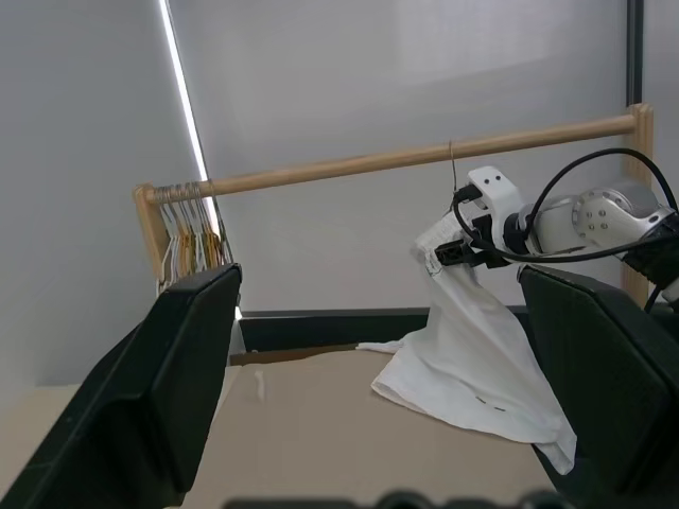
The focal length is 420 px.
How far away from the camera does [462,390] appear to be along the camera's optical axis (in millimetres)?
549

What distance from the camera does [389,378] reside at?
1.992 feet

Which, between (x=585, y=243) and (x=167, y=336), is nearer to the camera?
(x=167, y=336)

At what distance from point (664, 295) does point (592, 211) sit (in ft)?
0.284

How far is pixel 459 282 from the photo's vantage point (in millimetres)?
517

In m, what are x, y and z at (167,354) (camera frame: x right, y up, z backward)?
(-0.026, -0.015, -0.064)

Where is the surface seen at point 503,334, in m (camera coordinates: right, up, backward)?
(0.204, -0.097, -0.514)

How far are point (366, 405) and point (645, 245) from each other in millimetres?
374

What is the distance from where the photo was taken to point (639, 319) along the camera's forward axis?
0.232ft

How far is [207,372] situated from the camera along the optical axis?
0.079 m

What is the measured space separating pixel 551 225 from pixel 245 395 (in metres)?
0.483

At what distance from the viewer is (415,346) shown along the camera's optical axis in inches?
24.80

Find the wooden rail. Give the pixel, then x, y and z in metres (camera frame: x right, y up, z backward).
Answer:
(371, 163), at (0.052, 0.136, -0.626)

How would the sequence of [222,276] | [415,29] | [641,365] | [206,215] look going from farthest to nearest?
1. [415,29]
2. [206,215]
3. [222,276]
4. [641,365]

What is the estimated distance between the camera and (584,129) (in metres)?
0.556

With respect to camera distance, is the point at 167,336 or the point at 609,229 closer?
the point at 167,336

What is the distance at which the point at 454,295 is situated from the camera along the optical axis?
51.9 centimetres

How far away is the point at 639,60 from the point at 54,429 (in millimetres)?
1148
